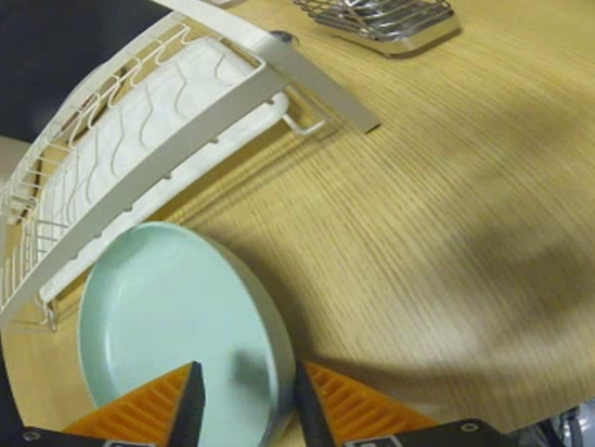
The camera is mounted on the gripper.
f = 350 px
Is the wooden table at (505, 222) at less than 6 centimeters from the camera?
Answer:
No.
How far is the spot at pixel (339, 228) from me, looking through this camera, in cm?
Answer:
17.9 centimeters.
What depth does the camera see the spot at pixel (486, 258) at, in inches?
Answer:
5.5 inches.
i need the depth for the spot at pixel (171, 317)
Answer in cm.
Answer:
20.1 centimeters.
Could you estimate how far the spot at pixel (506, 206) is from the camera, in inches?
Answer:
5.6 inches.
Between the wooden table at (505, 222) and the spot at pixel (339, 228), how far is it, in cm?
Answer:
8.3 centimeters.
